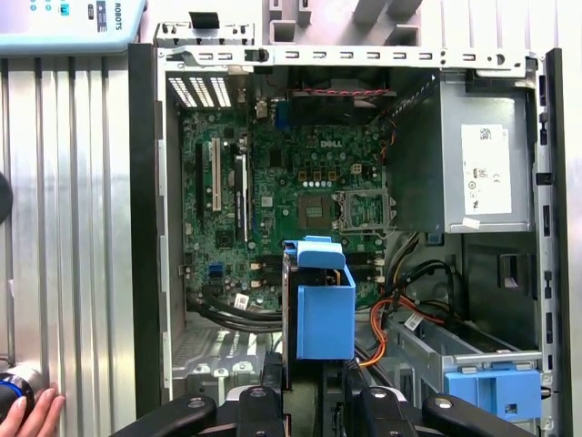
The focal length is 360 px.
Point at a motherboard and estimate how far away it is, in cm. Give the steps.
Position in the image: (265, 184)
Opposite edges: (184, 211), (390, 207)
Span in the image = √((390 - 184)² + (211 - 207)²) = 206 px
Physical span ≈ 24.7 cm
Distance = focal length × physical span / span in the image = 360 × 24.7 / 206 = 43.2 cm
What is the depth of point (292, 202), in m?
0.441
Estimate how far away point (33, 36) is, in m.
0.415
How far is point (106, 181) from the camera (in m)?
0.443
